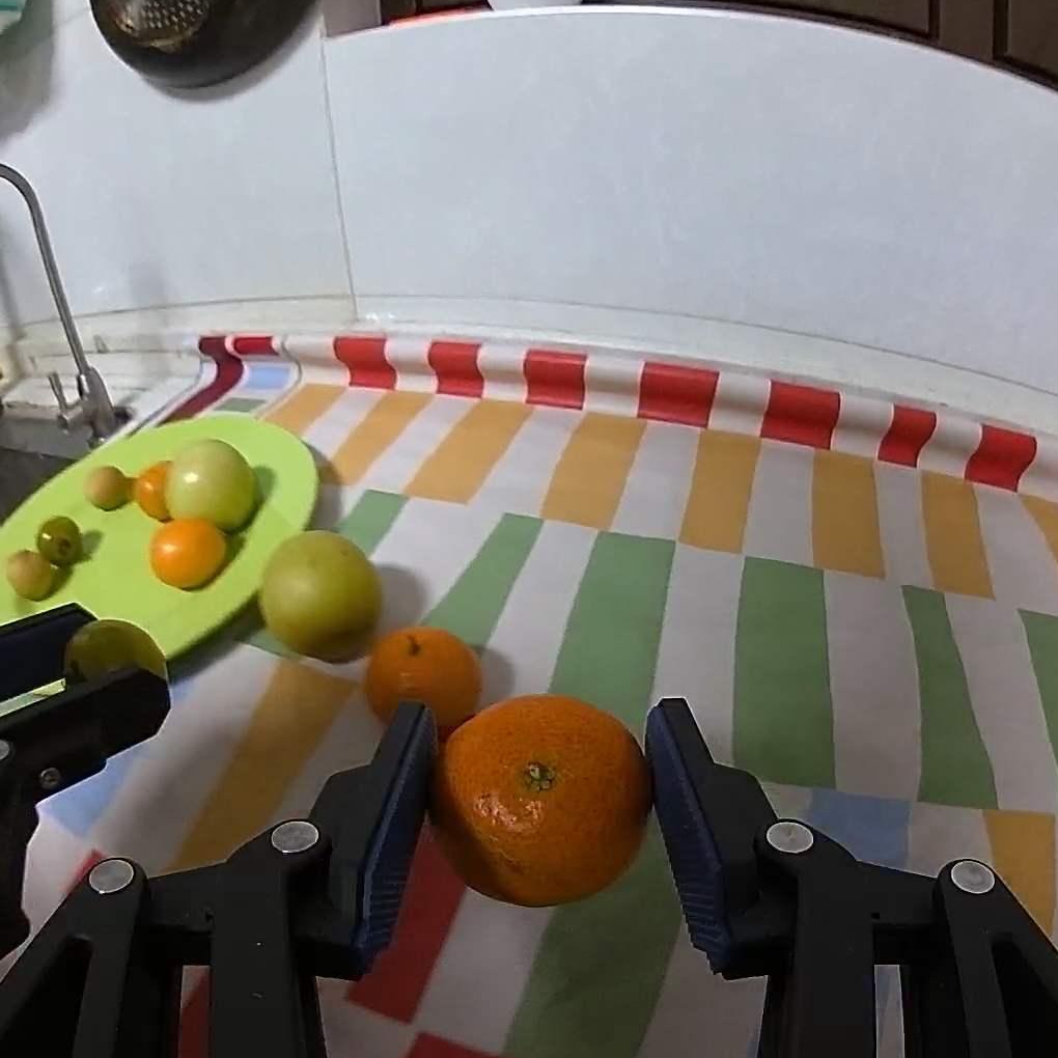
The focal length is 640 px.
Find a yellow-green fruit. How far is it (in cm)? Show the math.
Pixel: (321, 590)
Endpoints: (308, 656), (335, 534)
Apparent span = √((335 - 308)² + (656 - 534)²) = 125 px
Real span ≈ 4.7 cm
Distance from the camera = focal length · real span / apparent span = 640 · 4.7 / 125 = 24.1 cm
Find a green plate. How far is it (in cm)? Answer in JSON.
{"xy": [113, 581], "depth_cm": 27.7}
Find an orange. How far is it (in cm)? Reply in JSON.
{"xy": [539, 801], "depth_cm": 9.7}
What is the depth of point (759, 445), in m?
0.36
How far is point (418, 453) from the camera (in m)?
0.36
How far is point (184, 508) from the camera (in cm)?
28.0
